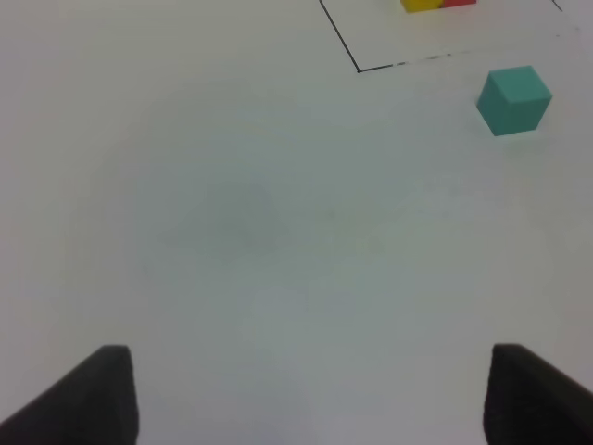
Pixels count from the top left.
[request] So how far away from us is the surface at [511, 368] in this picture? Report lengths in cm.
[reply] 11.0 cm
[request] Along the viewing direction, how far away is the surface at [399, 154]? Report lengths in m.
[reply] 0.472 m
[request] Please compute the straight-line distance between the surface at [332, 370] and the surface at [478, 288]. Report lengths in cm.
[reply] 12.1 cm
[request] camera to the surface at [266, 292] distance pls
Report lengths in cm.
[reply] 38.8 cm
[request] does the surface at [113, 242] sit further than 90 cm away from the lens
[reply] no
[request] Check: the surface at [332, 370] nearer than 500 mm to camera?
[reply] yes
